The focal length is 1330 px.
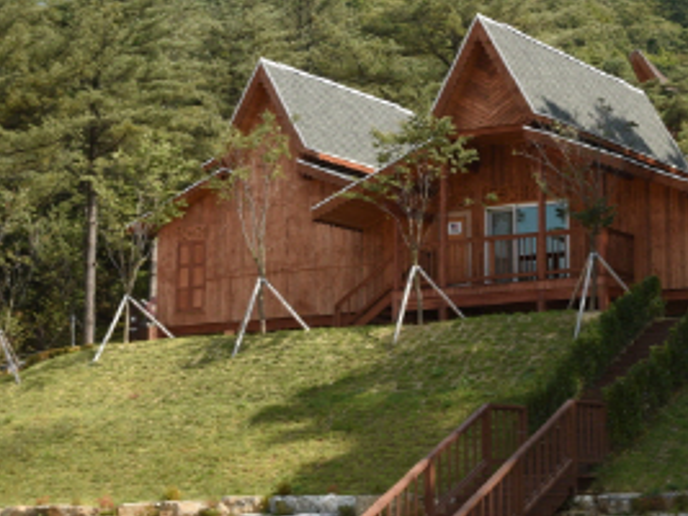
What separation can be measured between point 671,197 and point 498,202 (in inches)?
152

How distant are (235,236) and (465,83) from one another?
7.05 metres

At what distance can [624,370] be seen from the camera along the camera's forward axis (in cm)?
2155

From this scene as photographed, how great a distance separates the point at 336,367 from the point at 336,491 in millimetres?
5890

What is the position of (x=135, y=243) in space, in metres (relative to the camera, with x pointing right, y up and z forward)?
(-5.19, 0.39, 34.56)

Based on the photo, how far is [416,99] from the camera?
42476mm

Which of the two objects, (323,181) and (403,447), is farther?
(323,181)

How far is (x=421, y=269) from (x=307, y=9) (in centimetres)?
3179

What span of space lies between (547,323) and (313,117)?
954 cm

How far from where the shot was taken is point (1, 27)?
36610 mm

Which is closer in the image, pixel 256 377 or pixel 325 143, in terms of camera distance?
pixel 256 377

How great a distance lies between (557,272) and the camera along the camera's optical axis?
1043 inches

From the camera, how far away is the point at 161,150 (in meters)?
30.0

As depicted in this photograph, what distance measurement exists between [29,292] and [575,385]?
2960cm

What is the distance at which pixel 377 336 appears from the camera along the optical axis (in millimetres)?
25696

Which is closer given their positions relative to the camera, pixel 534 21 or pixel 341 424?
pixel 341 424

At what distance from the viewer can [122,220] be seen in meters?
34.0

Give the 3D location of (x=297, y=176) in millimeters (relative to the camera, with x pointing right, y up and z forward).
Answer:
(-1046, 1874, 30907)

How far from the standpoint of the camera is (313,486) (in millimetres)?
18961

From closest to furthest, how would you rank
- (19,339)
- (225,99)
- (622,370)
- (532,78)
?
(622,370), (532,78), (19,339), (225,99)

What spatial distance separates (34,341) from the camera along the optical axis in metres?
45.5

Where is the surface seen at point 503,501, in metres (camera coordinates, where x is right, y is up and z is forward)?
(1.90, -2.88, 15.90)

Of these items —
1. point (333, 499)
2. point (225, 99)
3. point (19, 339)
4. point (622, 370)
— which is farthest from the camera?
point (225, 99)
